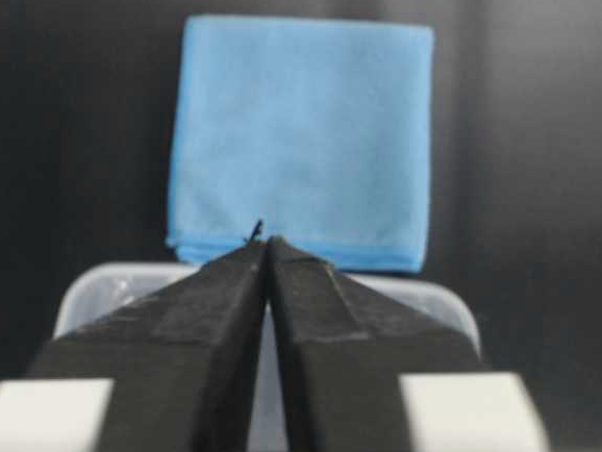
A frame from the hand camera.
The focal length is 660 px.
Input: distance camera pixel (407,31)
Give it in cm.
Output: 41.2 centimeters
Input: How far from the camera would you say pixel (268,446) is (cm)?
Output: 36.7 centimeters
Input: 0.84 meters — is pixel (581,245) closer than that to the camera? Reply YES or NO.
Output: YES
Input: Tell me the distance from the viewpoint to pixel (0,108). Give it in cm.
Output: 41.9 centimeters
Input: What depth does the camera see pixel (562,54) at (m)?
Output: 0.433 meters
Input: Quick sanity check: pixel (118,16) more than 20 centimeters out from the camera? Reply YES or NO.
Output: YES
